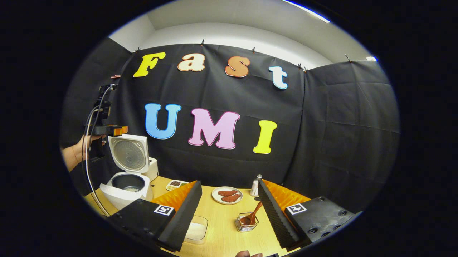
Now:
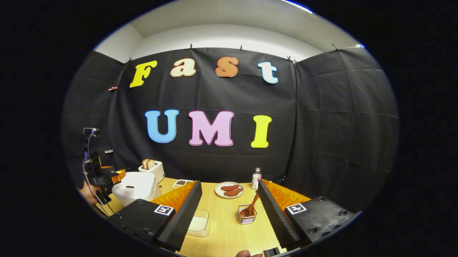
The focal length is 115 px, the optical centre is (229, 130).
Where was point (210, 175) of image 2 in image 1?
[207, 178]
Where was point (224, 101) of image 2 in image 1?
[231, 101]
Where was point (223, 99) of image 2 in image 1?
[229, 99]
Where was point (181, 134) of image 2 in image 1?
[181, 131]
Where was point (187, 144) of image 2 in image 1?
[186, 143]
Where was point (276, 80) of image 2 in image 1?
[285, 85]
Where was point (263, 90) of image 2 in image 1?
[271, 95]
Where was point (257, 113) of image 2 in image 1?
[263, 118]
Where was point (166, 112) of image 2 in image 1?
[167, 107]
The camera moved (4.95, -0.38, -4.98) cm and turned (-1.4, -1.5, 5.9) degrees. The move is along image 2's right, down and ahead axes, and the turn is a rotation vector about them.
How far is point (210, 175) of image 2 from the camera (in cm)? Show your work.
Match in image 1: (207, 178)
Lens distortion: too large to triangulate
Depth ≈ 91.6 cm
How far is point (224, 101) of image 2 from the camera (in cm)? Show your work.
Match in image 1: (231, 101)
Lens distortion: too large to triangulate
Depth ≈ 89.7 cm
